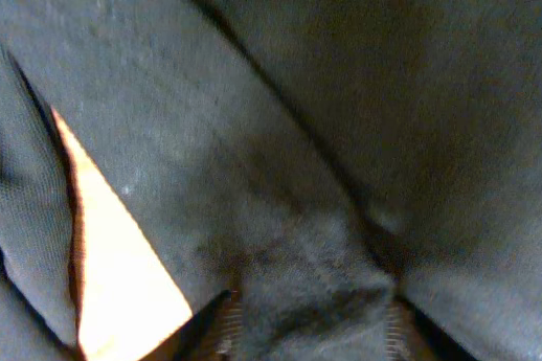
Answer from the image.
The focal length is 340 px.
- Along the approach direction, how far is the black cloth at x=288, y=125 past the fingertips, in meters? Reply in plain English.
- Looking down the gripper's axis, the fingertips are behind the black cloth at x=288, y=125 by 0.01 meters.
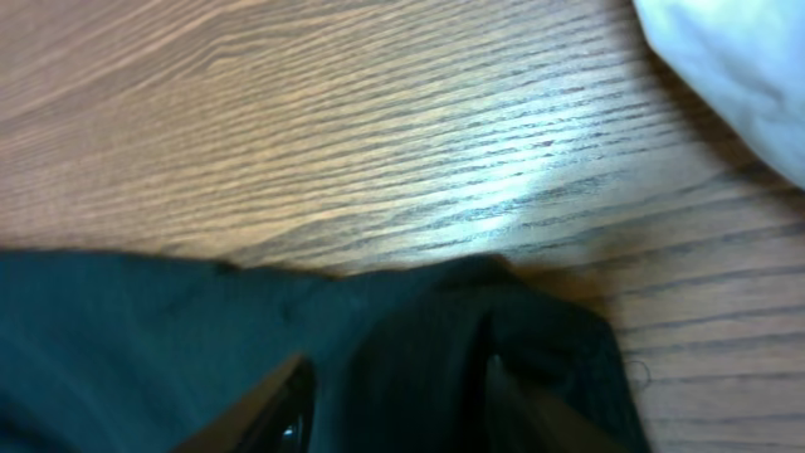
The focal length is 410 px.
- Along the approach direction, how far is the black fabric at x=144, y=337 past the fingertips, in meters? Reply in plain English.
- Looking down the gripper's axis, the fingertips are behind the black fabric at x=144, y=337 by 0.09 meters.
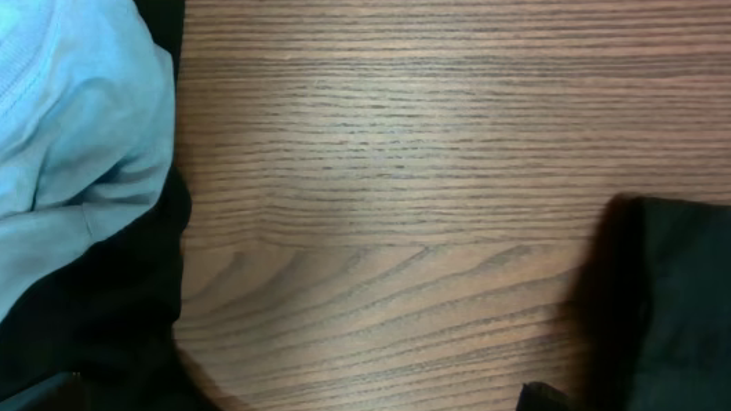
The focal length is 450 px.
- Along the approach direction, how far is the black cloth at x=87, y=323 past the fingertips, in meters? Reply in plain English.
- Looking down the gripper's axis, the fingertips are behind the black cloth at x=87, y=323 by 0.09 meters.
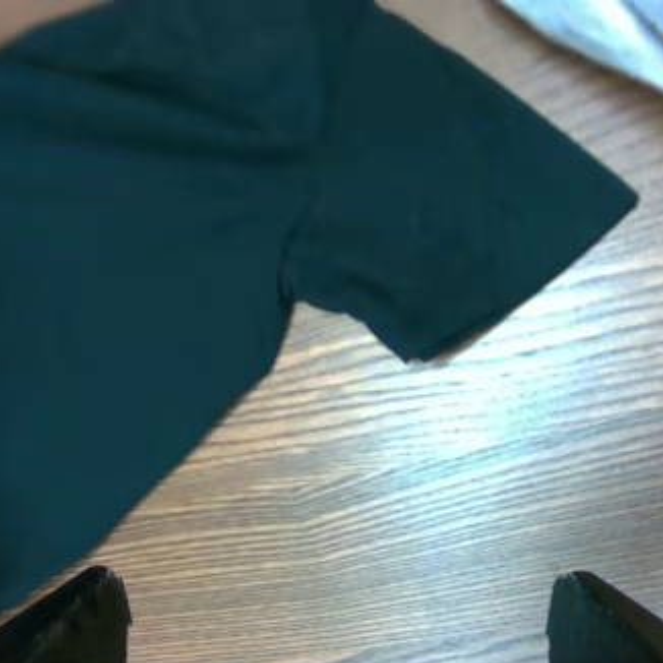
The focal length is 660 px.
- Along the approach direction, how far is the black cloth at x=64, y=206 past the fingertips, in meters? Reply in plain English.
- Looking down the gripper's axis, the fingertips are behind the black cloth at x=64, y=206 by 0.36 meters.
